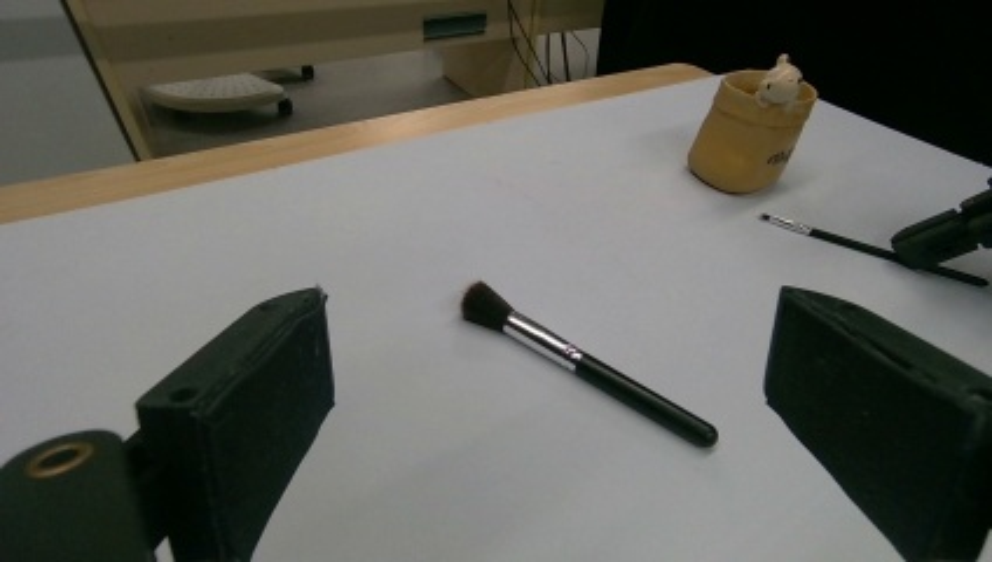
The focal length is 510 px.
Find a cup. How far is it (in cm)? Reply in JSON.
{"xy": [745, 141], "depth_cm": 39.2}
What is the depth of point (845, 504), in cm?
22.3
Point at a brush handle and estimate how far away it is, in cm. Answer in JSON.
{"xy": [597, 373], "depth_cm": 25.9}
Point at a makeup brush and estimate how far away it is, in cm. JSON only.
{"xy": [487, 310], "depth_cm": 28.5}
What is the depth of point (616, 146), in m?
0.471
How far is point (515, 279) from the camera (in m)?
0.323
